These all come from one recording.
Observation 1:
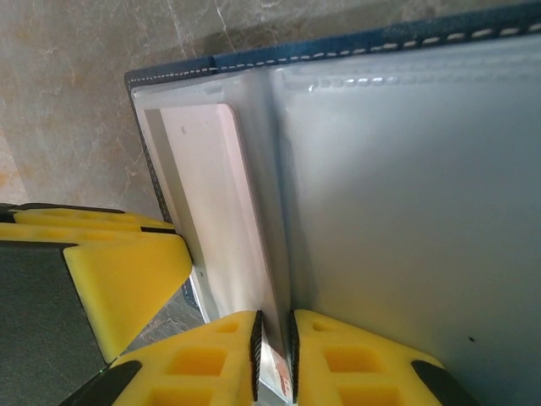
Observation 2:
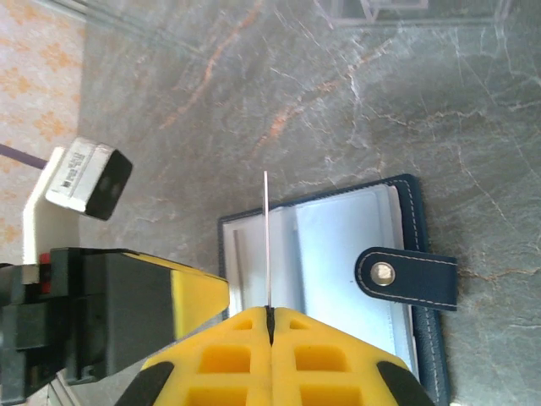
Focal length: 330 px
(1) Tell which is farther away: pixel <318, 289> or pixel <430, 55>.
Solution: That's pixel <318, 289>.
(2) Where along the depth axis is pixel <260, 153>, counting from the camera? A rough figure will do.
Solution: Close to 24 cm.
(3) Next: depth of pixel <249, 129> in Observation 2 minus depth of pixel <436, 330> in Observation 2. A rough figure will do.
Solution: Pixel <249, 129> in Observation 2 is farther by 11 cm.
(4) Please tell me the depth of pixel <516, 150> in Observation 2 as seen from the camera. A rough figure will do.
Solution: 13 cm, roughly.
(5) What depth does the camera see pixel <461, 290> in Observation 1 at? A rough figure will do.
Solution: The depth is 6 cm.
